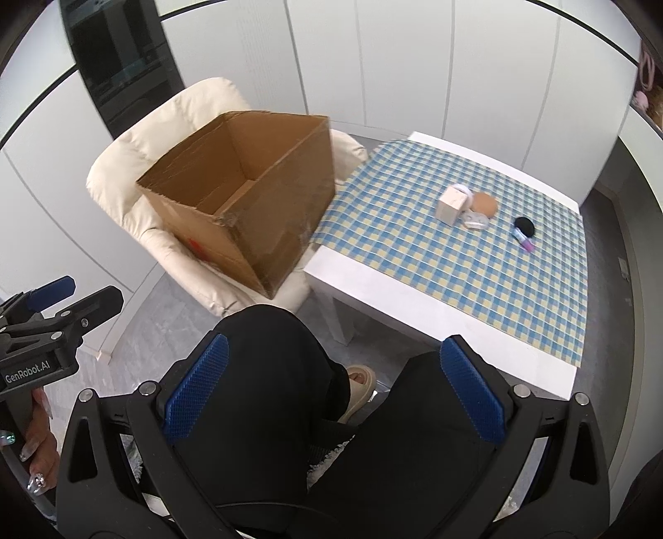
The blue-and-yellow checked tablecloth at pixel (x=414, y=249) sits 44 centimeters from the camera.
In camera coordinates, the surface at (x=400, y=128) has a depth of 128 centimeters.
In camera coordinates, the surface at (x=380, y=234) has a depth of 47 centimeters.
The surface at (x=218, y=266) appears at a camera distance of 48 centimeters.
